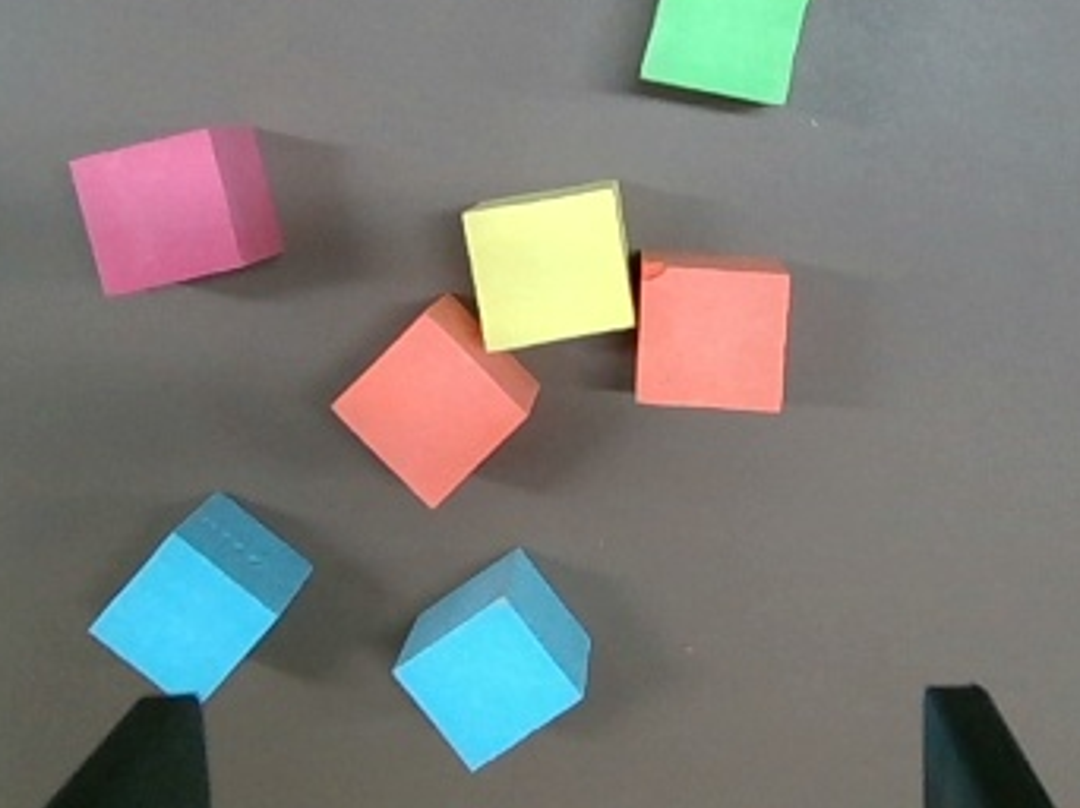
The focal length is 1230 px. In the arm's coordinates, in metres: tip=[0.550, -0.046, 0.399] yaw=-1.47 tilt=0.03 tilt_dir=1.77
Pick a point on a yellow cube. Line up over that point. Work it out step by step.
Yellow cube: pixel (547, 254)
Spot straight below the gripper: (635, 306)
Error right in the picture ≈ -0.036 m
Error up in the picture ≈ 0.022 m
Picture right, in the arm's axes = (cos(yaw), sin(yaw)) = (cos(-1.47), sin(-1.47)) = (0.101, -0.995)
Picture up, in the arm's axes = (-sin(yaw), cos(yaw)) = (0.995, 0.101)
Move = error right × picture right + error up × picture up = -0.036 × (0.101, -0.995) + 0.022 × (0.995, 0.101) = (0.018, 0.038) m
Goal = tip + move = (0.550, -0.046) + (0.018, 0.038) = (0.568, -0.008) m
Length of the move = √(0.018² + 0.038²) = 0.042 m
Already lined up (within 0.02 m)? 0.042 ≥ 0.02, so no
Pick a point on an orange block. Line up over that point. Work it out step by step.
Orange block: pixel (434, 405)
Spot straight below the gripper: (635, 306)
Error right in the picture ≈ -0.086 m
Error up in the picture ≈ -0.042 m
Picture right, in the arm's axes = (cos(yaw), sin(yaw)) = (cos(-1.47), sin(-1.47)) = (0.101, -0.995)
Picture up, in the arm's axes = (-sin(yaw), cos(yaw)) = (0.995, 0.101)
Move = error right × picture right + error up × picture up = -0.086 × (0.101, -0.995) + (-0.042) × (0.995, 0.101) = (-0.050, 0.081) m
Goal = tip + move = (0.550, -0.046) + (-0.050, 0.081) = (0.500, 0.035) m
Length of the move = √((-0.050)² + 0.081²) = 0.095 m
Already lined up (within 0.02 m)? 0.095 ≥ 0.02, so no
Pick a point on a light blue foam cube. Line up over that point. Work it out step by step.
Light blue foam cube: pixel (497, 651)
Spot straight below the gripper: (635, 306)
Error right in the picture ≈ -0.062 m
Error up in the picture ≈ -0.152 m
Picture right, in the arm's axes = (cos(yaw), sin(yaw)) = (cos(-1.47), sin(-1.47)) = (0.101, -0.995)
Picture up, in the arm's axes = (-sin(yaw), cos(yaw)) = (0.995, 0.101)
Move = error right × picture right + error up × picture up = -0.062 × (0.101, -0.995) + (-0.152) × (0.995, 0.101) = (-0.158, 0.046) m
Goal = tip + move = (0.550, -0.046) + (-0.158, 0.046) = (0.392, 0.000) m
Length of the move = √((-0.158)² + 0.046²) = 0.165 m
Already lined up (within 0.02 m)? 0.165 ≥ 0.02, so no
